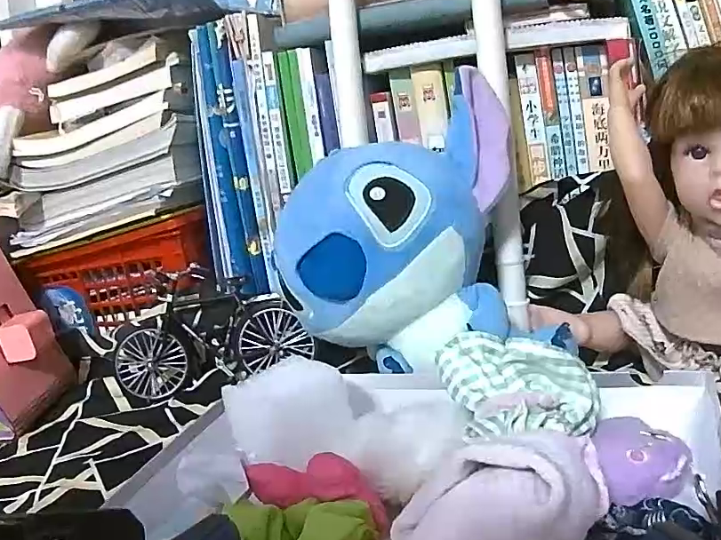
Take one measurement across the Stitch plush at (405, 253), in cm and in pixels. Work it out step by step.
True span: about 15.0 cm
Edge pixels: (303, 321), (501, 191)
Apparent span = sqrt((501 - 303)^2 + (321 - 191)^2) = 237 px
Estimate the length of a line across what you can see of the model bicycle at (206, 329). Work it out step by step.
True span: about 8.5 cm
Edge pixels: (189, 267), (216, 366)
Apparent span = sqrt((216 - 189)^2 + (366 - 267)^2) = 103 px
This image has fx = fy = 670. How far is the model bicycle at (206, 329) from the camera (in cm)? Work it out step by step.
Distance from the camera = focal length * true span / apparent span = 670 * 8.5 / 103 = 55.3 cm
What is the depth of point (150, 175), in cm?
49.0
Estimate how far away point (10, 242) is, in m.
0.529
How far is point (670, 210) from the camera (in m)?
0.385
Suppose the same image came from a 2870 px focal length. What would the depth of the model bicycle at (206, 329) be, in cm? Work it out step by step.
Distance from the camera = focal length * true span / apparent span = 2870 * 8.5 / 103 = 236.8 cm
